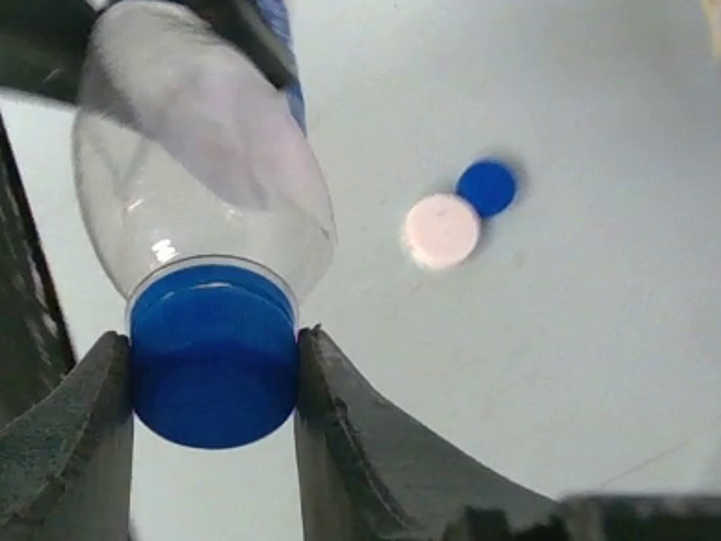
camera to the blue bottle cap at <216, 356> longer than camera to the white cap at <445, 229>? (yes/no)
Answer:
No
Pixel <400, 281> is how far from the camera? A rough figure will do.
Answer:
44 cm
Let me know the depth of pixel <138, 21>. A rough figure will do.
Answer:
17 cm
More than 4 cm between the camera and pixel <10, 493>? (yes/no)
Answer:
Yes
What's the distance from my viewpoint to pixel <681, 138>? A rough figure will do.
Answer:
48 cm
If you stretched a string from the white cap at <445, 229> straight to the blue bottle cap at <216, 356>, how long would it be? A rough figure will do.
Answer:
32 cm
